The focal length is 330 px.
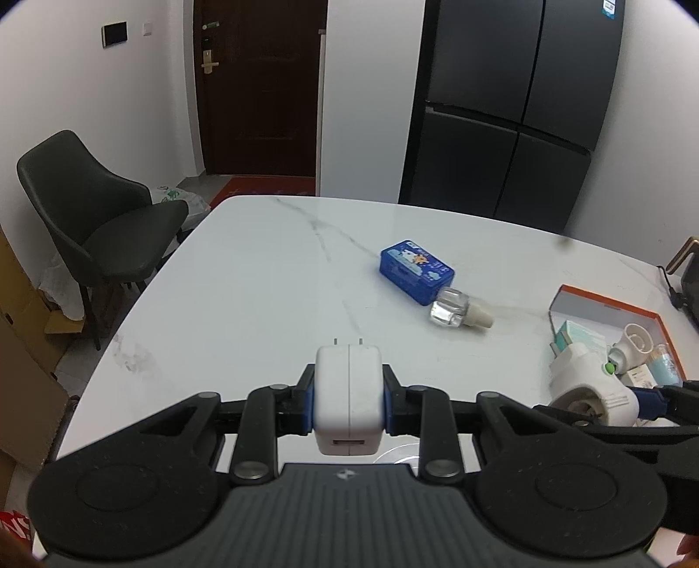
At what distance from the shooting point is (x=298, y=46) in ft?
4.979

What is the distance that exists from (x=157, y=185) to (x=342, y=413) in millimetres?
2152

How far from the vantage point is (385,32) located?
851 mm

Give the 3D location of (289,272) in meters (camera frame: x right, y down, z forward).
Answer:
(-0.078, -0.034, 0.423)

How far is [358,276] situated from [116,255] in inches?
33.97

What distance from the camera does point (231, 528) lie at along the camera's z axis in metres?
0.042

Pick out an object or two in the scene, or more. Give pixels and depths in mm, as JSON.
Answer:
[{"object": "charger", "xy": [348, 393], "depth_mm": 118}, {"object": "table", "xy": [245, 280], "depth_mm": 407}]

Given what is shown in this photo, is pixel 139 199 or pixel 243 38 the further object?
pixel 243 38

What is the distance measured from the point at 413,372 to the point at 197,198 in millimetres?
1764

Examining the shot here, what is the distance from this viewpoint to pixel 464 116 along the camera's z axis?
1.078 meters

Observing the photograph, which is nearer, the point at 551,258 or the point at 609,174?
the point at 551,258

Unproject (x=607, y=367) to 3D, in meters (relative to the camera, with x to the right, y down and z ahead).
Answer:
(0.140, 0.037, 0.132)

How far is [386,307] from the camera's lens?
0.391 metres

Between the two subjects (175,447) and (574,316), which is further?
(574,316)

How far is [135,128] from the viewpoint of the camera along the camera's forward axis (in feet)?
4.407

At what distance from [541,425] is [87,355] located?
56.59 inches

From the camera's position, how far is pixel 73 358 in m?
0.959

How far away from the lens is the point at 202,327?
0.346 meters
